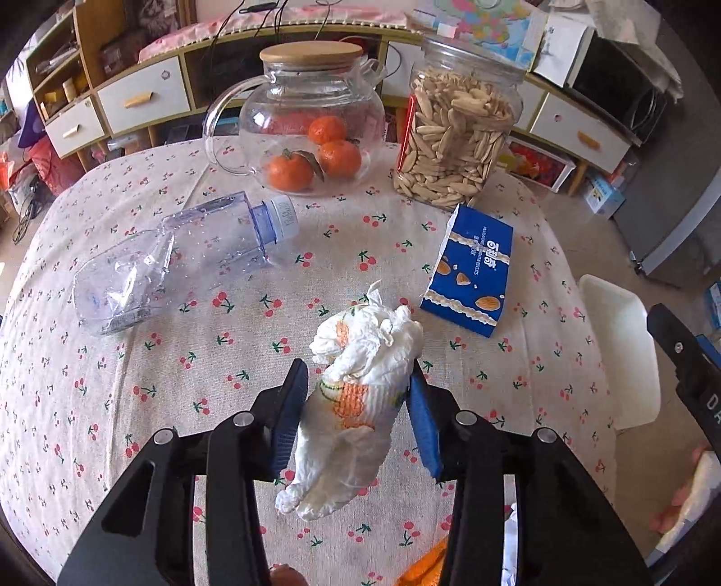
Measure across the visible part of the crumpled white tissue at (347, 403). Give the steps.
Actual span ≈ 3.4 cm
Edges: (312, 392), (395, 419)
Apparent span = √((395 − 312)² + (419 − 392)²) = 87 px
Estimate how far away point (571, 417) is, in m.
0.160
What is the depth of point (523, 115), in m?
0.594
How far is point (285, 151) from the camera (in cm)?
20.4
